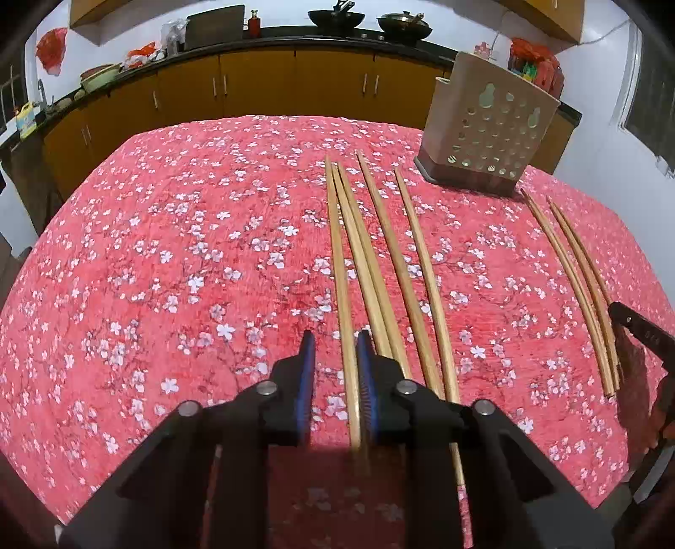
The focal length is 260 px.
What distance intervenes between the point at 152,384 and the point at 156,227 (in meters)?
0.128

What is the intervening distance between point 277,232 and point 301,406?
130 millimetres

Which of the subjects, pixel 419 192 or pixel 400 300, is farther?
pixel 419 192

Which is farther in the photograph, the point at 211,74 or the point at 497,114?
the point at 211,74

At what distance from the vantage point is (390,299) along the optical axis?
0.500 ft

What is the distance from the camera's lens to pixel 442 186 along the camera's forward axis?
24.5 centimetres

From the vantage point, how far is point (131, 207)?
0.185 metres

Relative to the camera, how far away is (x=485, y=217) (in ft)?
0.719

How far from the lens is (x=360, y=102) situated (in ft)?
3.667

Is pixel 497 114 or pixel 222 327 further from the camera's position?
pixel 497 114

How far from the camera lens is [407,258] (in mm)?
175

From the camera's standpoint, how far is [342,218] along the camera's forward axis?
0.635 feet

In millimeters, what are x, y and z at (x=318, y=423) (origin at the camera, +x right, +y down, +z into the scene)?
(-8, 68, 105)

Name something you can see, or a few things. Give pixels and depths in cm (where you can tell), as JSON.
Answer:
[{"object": "red floral tablecloth", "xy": [168, 253], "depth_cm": 15.6}, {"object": "counter", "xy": [281, 42]}, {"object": "beige perforated utensil holder", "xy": [484, 131], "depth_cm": 19.3}]

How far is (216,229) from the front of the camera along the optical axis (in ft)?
0.572

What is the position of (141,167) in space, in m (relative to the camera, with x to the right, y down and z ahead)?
(-0.243, -0.134, 0.233)

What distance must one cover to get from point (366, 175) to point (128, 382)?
247 mm

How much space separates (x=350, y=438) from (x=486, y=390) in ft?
0.263
